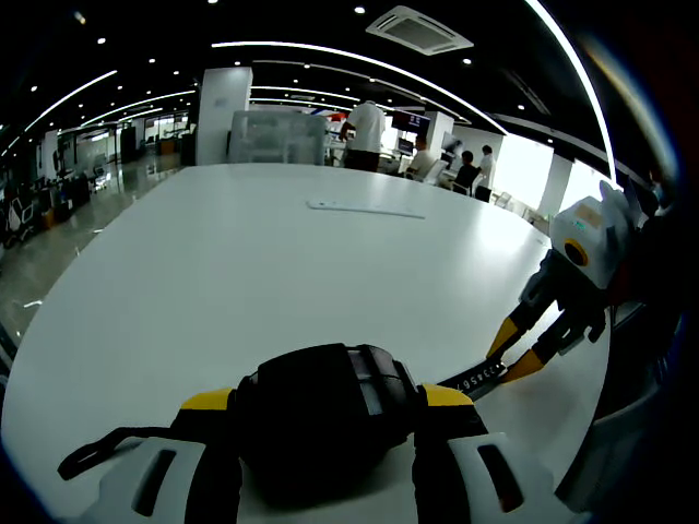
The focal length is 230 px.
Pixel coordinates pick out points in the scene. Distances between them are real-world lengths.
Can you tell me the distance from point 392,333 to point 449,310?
0.094m

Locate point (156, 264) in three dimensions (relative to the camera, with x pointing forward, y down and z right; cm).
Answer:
(24.9, -1.5, -25.4)

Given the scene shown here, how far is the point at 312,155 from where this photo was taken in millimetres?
1142

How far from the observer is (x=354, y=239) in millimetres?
378

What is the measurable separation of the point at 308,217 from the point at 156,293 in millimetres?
304

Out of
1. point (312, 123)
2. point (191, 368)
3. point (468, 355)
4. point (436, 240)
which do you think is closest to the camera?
point (191, 368)

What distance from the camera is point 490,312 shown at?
26.8cm

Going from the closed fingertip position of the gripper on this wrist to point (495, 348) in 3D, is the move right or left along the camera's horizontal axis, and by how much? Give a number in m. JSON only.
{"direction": "right", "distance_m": 0.159}

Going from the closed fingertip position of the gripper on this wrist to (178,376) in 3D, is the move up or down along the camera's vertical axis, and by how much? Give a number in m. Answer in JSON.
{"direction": "down", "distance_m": 0.023}

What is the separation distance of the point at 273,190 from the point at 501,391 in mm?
630

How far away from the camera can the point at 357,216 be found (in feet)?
1.567

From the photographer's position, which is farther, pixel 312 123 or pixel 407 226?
pixel 312 123

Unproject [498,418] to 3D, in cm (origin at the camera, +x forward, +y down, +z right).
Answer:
(14.2, 13.0, 14.5)

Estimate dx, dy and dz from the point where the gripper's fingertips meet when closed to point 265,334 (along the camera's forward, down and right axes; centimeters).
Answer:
(8.2, -0.5, -7.0)

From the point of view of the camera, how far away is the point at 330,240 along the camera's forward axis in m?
0.364

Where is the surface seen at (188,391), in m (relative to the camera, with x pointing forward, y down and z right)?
(0.134, 0.089, -0.116)

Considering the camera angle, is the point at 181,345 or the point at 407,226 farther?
the point at 407,226

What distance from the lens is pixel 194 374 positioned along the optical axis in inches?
5.79

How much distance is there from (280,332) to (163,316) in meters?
0.128

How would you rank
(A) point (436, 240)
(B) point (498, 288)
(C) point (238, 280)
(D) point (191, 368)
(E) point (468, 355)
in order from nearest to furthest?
(D) point (191, 368) → (E) point (468, 355) → (C) point (238, 280) → (B) point (498, 288) → (A) point (436, 240)

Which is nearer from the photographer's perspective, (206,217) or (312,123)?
(206,217)

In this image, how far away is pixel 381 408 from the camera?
0.237 feet

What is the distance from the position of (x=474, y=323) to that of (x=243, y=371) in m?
0.259

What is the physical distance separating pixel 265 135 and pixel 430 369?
1276 millimetres

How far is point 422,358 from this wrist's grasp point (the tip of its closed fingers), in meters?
0.112

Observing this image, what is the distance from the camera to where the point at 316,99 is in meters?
5.455

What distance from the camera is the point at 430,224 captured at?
519mm
